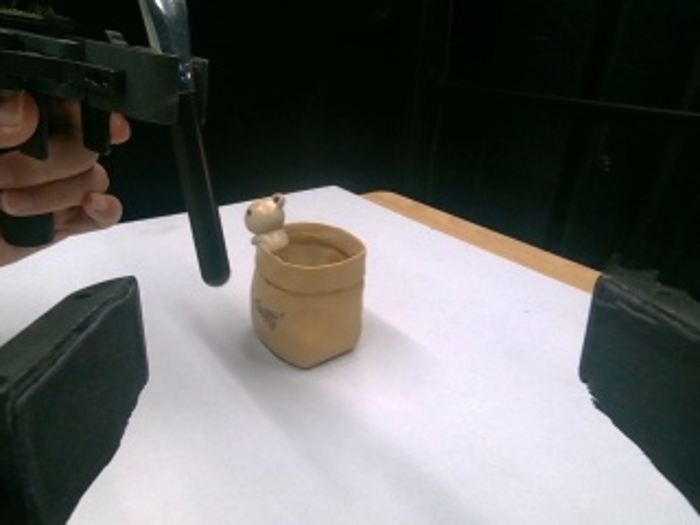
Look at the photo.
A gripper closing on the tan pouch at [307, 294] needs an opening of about 76 mm.
